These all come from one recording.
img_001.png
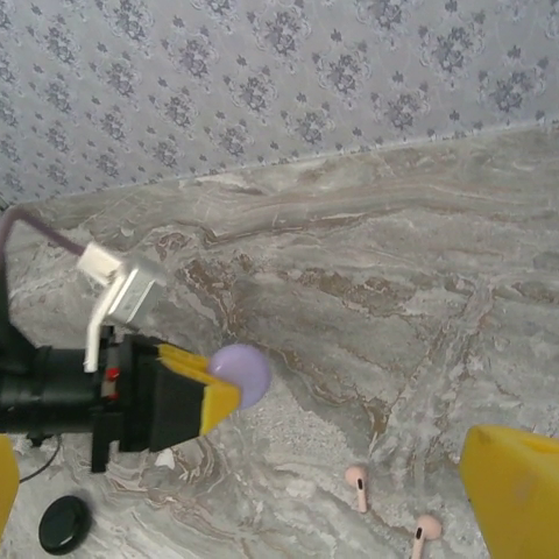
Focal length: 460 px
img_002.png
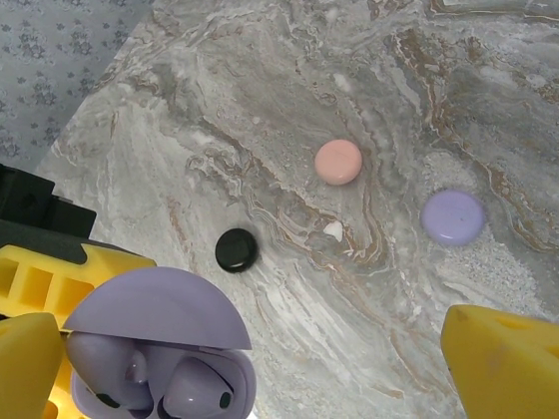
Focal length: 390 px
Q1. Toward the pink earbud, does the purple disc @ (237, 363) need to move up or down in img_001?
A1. down

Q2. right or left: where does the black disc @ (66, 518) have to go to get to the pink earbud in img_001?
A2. right

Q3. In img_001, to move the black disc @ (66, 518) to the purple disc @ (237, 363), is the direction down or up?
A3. up

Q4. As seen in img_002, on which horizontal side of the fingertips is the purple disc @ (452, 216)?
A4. right

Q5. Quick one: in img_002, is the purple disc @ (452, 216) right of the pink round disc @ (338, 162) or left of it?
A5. right

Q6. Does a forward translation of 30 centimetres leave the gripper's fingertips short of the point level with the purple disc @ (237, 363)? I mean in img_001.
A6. nope

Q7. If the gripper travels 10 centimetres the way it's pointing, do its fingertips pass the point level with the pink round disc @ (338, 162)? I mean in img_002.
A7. nope

